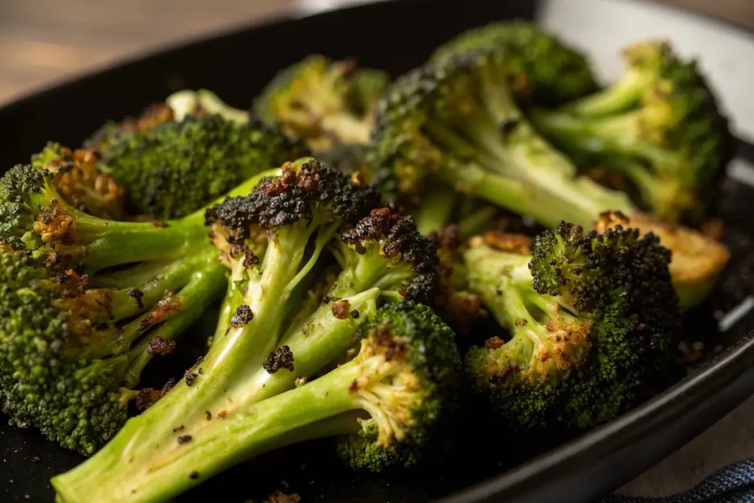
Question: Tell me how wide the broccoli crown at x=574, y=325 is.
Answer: It's about 4.0 centimetres across.

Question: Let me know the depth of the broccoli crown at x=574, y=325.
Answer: Maybe 19.7 centimetres.

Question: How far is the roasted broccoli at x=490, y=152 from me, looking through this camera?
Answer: Estimated at 24.8 centimetres.

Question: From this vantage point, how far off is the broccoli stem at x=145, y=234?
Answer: Close to 20.2 centimetres.

